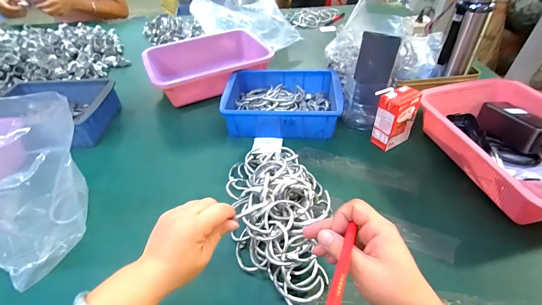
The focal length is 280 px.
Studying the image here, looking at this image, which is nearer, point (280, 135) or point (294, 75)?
point (280, 135)

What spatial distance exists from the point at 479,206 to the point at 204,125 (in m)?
0.547

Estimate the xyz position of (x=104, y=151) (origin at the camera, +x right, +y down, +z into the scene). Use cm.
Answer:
(-34.9, -0.2, 59.5)

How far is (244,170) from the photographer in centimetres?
51.9

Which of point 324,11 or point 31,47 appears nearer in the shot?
point 31,47

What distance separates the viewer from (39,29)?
3.337 feet

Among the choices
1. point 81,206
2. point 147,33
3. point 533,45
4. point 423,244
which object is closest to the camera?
point 423,244

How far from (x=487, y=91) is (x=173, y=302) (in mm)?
670

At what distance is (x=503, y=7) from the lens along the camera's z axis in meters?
1.486

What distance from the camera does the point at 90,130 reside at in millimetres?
585

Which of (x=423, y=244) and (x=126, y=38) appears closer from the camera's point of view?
(x=423, y=244)

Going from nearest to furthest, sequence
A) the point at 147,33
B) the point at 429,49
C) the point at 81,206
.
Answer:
the point at 81,206, the point at 429,49, the point at 147,33

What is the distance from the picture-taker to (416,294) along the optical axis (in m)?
0.239

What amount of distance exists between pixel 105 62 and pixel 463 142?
927 mm

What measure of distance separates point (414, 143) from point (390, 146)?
5.4 centimetres

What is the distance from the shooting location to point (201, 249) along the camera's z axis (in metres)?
0.296

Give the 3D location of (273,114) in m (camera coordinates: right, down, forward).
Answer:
(0.005, -0.075, 0.555)

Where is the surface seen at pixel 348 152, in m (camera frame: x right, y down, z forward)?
(0.155, 0.000, 0.571)

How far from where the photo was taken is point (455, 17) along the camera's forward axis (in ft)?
1.926

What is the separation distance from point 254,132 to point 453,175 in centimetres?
37.5

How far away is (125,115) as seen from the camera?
2.255 ft

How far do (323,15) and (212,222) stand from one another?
989 millimetres

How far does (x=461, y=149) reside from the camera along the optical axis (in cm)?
47.8
